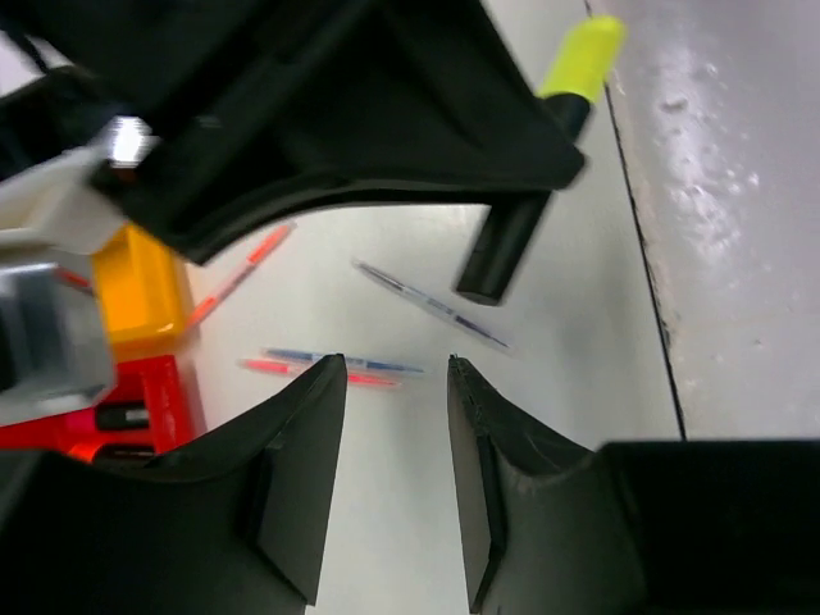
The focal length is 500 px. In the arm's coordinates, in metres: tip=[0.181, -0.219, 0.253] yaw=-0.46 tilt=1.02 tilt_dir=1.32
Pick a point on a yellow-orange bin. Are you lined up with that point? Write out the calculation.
Yellow-orange bin: at (141, 290)
Going straight down, the gripper lands at: (509, 367)
Offset right in the picture ≈ -0.301 m
Offset up in the picture ≈ 0.066 m
Picture right, in the arm's axes = (cos(yaw), sin(yaw)) = (cos(-0.46), sin(-0.46)) = (0.896, -0.444)
Picture up, in the arm's axes = (-sin(yaw), cos(yaw)) = (0.444, 0.896)
Move = offset right × picture right + offset up × picture up = -0.301 × (0.896, -0.444) + 0.066 × (0.444, 0.896) = (-0.240, 0.193) m
New position = tip + move = (0.181, -0.219) + (-0.240, 0.193) = (-0.059, -0.026) m
Length of the move = √((-0.240)² + 0.193²) = 0.308 m
Lined up (within 0.02 m)? 0.308 ≥ 0.02, so no
